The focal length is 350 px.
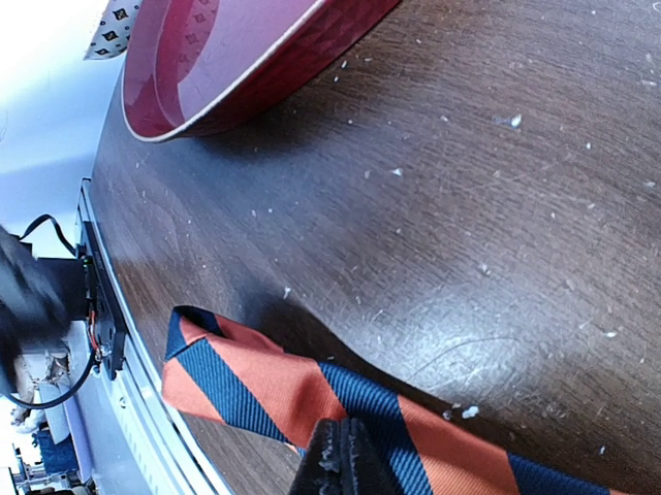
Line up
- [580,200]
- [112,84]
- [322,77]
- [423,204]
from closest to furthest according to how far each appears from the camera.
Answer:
1. [580,200]
2. [423,204]
3. [322,77]
4. [112,84]

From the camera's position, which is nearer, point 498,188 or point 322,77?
point 498,188

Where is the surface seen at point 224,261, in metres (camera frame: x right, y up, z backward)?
(-0.047, -0.007, -0.145)

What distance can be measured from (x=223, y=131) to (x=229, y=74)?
33 millimetres

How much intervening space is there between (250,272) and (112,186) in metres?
0.251

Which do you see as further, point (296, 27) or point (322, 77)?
point (322, 77)

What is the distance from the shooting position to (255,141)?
13.6 centimetres

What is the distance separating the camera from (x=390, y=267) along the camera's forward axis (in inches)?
3.67

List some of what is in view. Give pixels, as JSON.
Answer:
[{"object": "tie", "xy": [310, 397]}]

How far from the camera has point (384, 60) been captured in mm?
97

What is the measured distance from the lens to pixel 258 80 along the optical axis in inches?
3.97

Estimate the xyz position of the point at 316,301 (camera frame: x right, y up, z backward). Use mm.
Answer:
(-6, -18, -110)

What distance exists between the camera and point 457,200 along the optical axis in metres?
0.082

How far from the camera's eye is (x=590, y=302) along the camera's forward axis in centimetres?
6.0

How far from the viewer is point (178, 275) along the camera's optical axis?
0.176 m

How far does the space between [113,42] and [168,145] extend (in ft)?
0.515

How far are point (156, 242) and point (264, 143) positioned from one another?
0.375 feet

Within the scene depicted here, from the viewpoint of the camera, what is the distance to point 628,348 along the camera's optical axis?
54 millimetres
